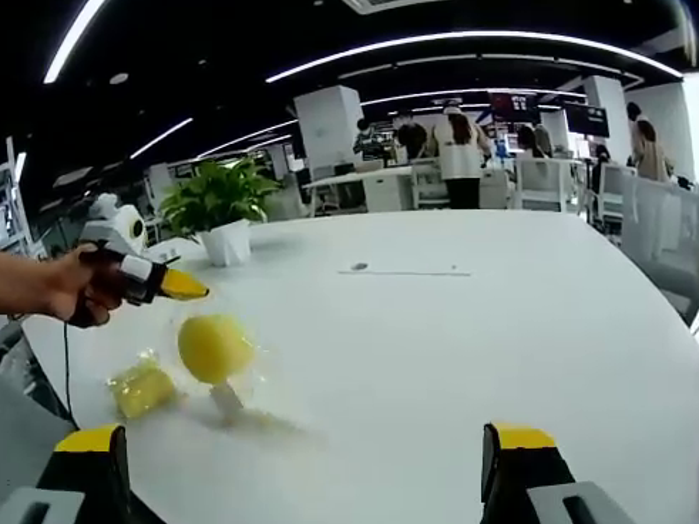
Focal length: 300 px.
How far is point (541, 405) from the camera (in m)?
0.223
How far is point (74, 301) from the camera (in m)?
0.278
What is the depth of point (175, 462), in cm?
27.3
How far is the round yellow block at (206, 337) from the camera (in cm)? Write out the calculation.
Physical span ≈ 7.3 cm
Opposite edges: (193, 316), (231, 376)
Span in pixels = √((231 - 193)² + (376 - 316)²) = 71 px
Depth = focal length · physical span / span in pixels = 300 · 7.3 / 71 = 30.8 cm
